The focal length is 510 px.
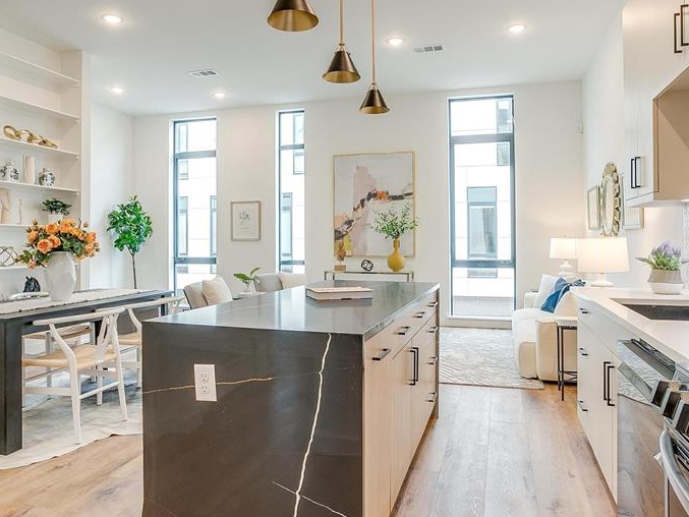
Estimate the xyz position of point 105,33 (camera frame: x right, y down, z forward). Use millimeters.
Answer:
(-2340, -2208, 5018)

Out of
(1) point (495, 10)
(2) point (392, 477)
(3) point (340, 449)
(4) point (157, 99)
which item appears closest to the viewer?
(3) point (340, 449)

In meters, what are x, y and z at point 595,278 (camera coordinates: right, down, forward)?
(2.75, 0.22, 5.61)

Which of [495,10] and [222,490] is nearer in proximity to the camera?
[222,490]

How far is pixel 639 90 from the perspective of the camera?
263cm

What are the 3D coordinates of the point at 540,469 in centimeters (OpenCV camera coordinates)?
(102, 109, 265)

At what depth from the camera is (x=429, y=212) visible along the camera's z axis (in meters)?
7.09

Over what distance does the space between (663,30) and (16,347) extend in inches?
144

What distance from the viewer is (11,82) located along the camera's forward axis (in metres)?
5.01

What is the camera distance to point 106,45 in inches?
210

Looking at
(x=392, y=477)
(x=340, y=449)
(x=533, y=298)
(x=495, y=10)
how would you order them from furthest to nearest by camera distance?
(x=533, y=298) → (x=495, y=10) → (x=392, y=477) → (x=340, y=449)

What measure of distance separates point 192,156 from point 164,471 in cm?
717

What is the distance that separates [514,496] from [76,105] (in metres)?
5.53

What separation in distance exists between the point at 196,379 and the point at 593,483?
1.98 m

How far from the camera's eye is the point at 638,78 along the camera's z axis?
2633 mm

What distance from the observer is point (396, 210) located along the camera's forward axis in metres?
7.18

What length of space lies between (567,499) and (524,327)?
258 centimetres

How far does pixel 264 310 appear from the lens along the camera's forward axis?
2.07 m

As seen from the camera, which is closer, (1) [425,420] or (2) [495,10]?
(1) [425,420]

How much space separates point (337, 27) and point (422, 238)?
319 centimetres

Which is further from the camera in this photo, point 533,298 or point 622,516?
point 533,298

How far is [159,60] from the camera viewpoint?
580cm

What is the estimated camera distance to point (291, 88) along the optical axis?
22.5 ft
